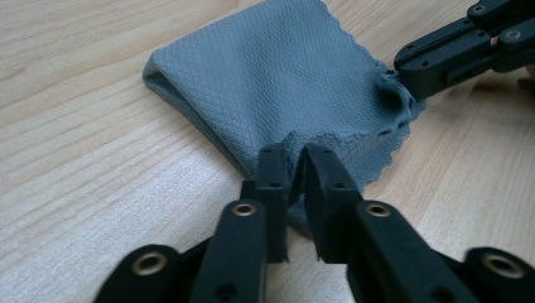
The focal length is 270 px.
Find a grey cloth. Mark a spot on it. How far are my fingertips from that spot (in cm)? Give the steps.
Where the fingertips would meet: at (291, 169), depth: about 11.4 cm
Grey cloth: at (270, 77), depth: about 12.9 cm
Ahead = object depth - fingertip depth = 12.9 - 11.4 = 1.5 cm
Right of the fingertips: about -0.8 cm
Down from the fingertips: about -4.2 cm
Straight-line distance = sqrt(ahead^2 + right^2 + down^2) = sqrt(1.5^2 + (-0.8)^2 + (-4.2)^2) = 4.5 cm
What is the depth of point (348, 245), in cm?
7.1
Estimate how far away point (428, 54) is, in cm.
14.0
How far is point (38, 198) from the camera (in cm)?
9.6
